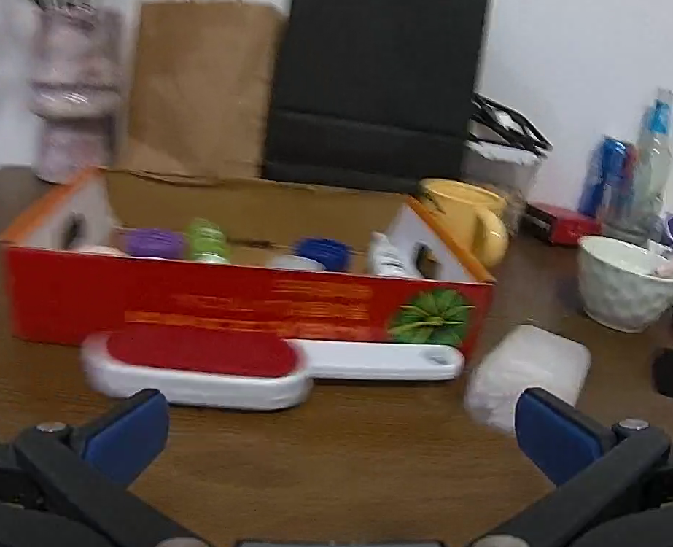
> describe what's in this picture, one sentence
A gripper's two fingers with blue pads face a wooden table holding an open cardboard box of assorted items, a lint brush, a whitish block-like object, a mug and a bowl, with a paper bag and other clutter behind.
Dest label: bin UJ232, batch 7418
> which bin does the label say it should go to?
It should go to bin UJ232.
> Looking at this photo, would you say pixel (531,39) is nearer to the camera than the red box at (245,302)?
No
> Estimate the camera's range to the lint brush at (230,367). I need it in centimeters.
Approximately 30 centimeters
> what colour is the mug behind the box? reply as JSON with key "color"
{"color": "yellow"}
